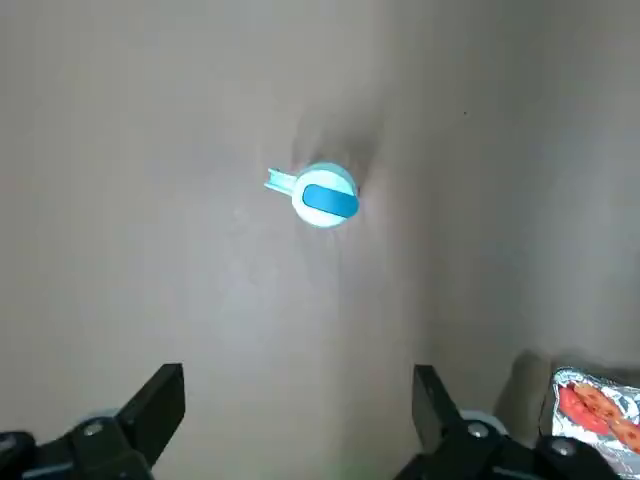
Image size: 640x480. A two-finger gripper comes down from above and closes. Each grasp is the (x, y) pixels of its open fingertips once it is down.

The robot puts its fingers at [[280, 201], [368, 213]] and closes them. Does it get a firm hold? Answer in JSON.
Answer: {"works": true}

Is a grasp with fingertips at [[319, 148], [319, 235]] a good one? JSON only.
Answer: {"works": true}

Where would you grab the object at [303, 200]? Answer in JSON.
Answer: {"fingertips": [[285, 177], [367, 208]]}

